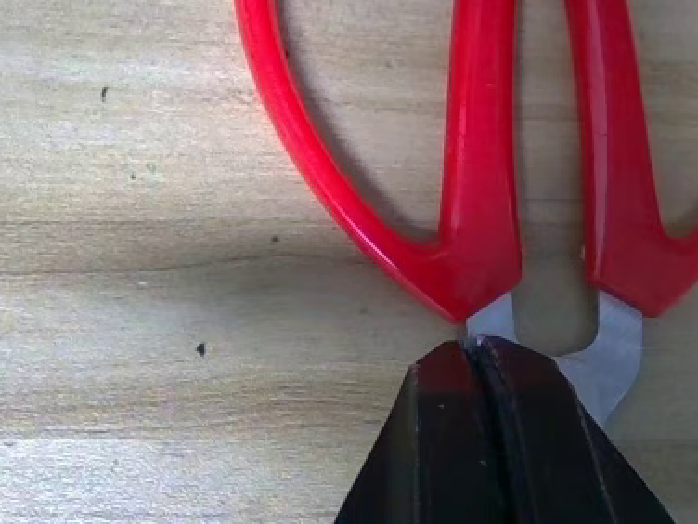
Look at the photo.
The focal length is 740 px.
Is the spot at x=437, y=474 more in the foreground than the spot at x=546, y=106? yep
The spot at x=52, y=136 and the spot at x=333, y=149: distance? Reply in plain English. The spot at x=333, y=149 lies at a distance from the spot at x=52, y=136 of about 0.038 m.
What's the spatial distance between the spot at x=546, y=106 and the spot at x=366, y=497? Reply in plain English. distance from the spot at x=546, y=106 to the spot at x=366, y=497 is roughly 0.069 m
